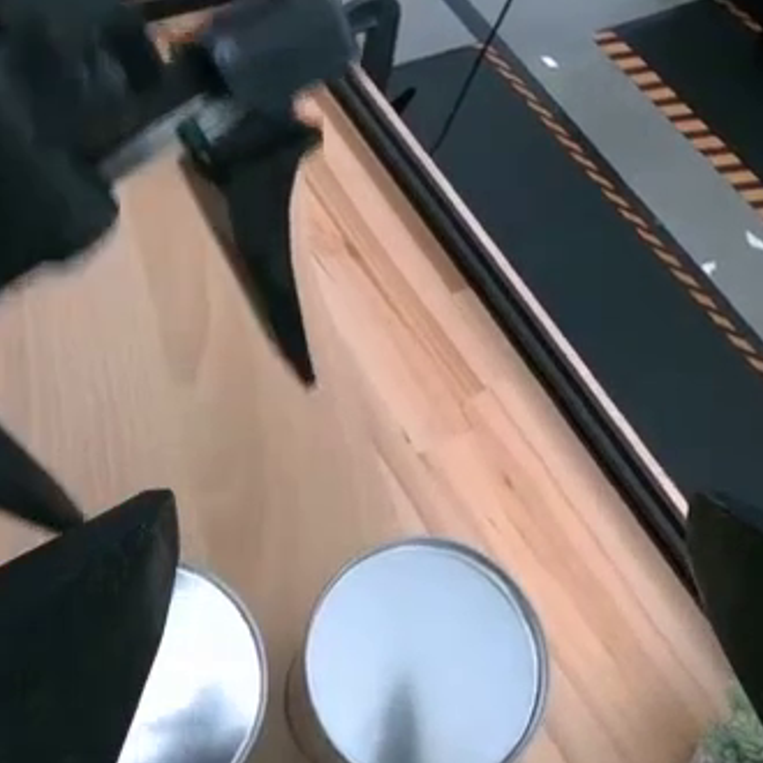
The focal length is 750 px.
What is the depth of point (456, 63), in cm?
194.4
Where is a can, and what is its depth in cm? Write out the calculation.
Location: (417, 676)
Endpoints: (309, 627), (539, 720)
Apparent size = sqrt((539 - 309)**2 + (720 - 627)**2) = 248 px
Actual size ~ 6.7 cm
Distance = focal length * actual size / apparent size = 750 * 6.7 / 248 = 20.3 cm
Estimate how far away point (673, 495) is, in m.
0.497
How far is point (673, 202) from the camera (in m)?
1.824
